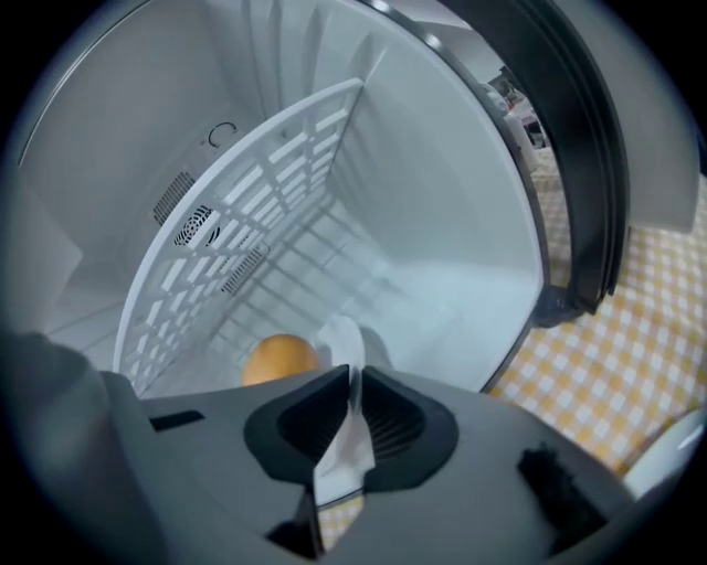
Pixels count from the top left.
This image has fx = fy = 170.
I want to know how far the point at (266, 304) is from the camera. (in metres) Close to 0.226 m.
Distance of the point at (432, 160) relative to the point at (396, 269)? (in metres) It comes to 0.166 m.
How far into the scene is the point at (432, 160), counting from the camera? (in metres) It's about 0.083 m away.
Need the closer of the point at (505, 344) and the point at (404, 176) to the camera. The point at (505, 344) is closer to the camera.
